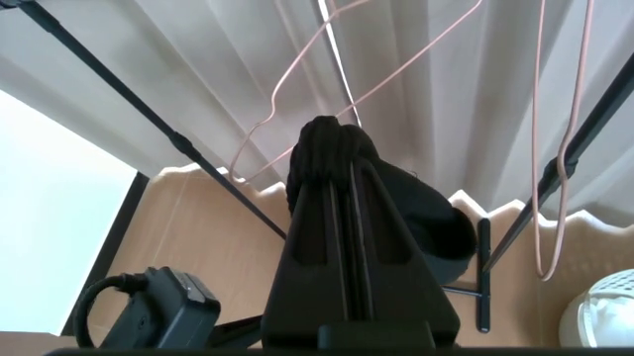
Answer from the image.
Operator: Is the surface at 80,259 further back in the scene than the surface at 376,84?
A. No
B. Yes
Robot: B
Operator: So how far away from us is the surface at 603,290 in this picture?
A. 871 millimeters
B. 4030 millimeters
C. 1874 millimeters
Robot: A
Operator: Which of the surface at 555,311 and the surface at 354,70 is at the greater distance from the camera?
A. the surface at 354,70
B. the surface at 555,311
Robot: B
Operator: Find the distance between the surface at 572,272 and the camera.
A. 1086 millimeters
B. 601 millimeters
Robot: A
Operator: Let me know the depth of the surface at 530,98.
A. 671 millimeters
B. 377 millimeters
Robot: A
Operator: Give an estimate of the distance between the surface at 603,290 and the surface at 376,84.
A. 849 millimeters
B. 559 millimeters
Robot: A
